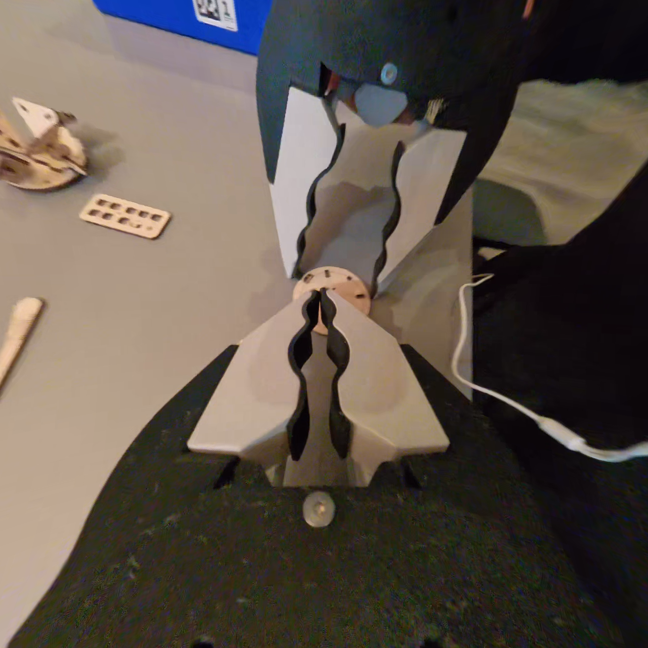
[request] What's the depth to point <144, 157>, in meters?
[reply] Estimated at 0.218 meters.
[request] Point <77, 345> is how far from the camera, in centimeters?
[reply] 15.7 centimeters or so.
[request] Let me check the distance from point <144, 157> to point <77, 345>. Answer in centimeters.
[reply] 15.8 centimeters or so.
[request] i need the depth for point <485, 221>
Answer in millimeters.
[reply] 313 millimeters.
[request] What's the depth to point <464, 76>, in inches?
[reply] That's 3.9 inches.
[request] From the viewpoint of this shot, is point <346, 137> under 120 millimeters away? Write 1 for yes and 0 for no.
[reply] 0
